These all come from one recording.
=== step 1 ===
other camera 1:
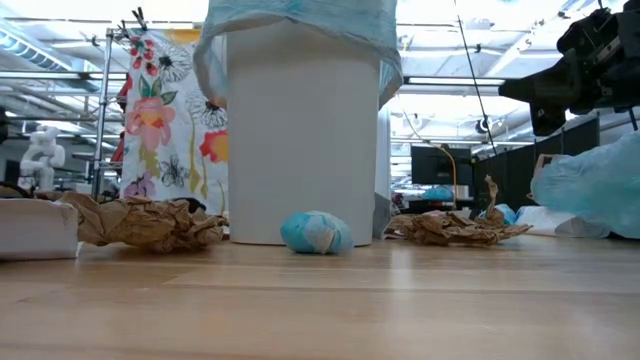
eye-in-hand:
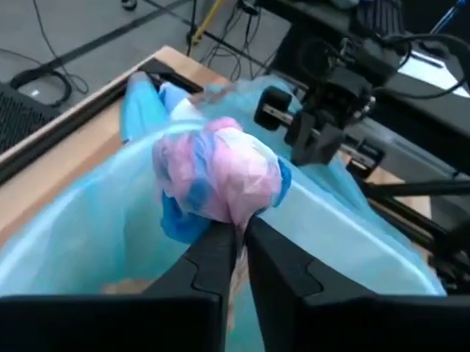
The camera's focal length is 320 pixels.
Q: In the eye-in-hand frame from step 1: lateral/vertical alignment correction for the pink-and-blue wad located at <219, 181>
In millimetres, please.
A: 8mm to the left and 19mm up to line up with the pink-and-blue wad located at <219, 181>.
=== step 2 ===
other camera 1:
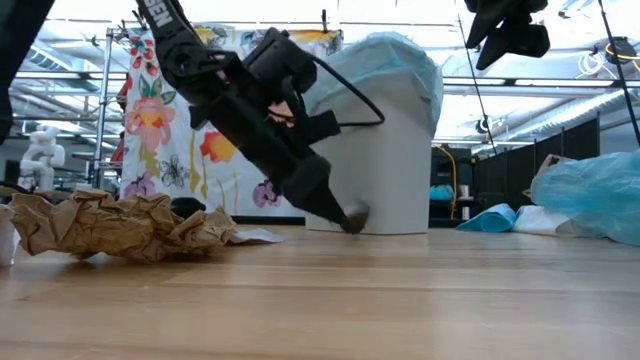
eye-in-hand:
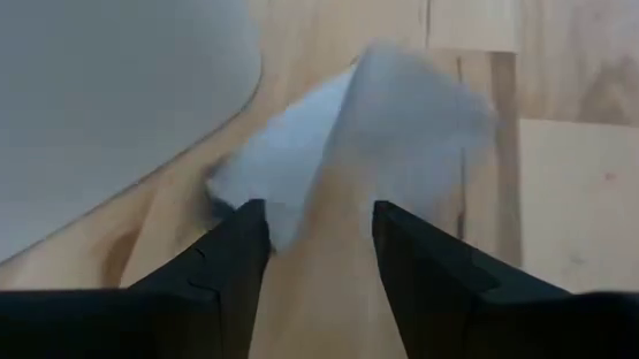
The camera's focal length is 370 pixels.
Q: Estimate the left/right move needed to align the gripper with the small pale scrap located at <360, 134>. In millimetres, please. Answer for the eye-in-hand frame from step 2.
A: 17mm to the right.
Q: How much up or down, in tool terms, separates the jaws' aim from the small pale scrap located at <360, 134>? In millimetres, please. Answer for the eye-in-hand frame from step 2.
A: You need 14mm up.
